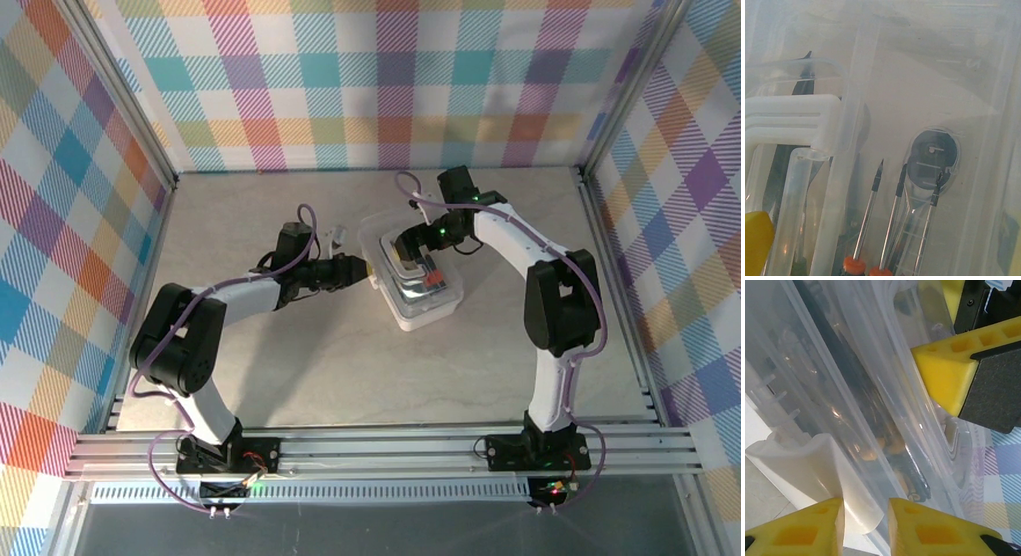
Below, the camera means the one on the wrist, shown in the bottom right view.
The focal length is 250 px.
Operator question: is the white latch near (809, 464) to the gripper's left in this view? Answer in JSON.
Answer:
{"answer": true}
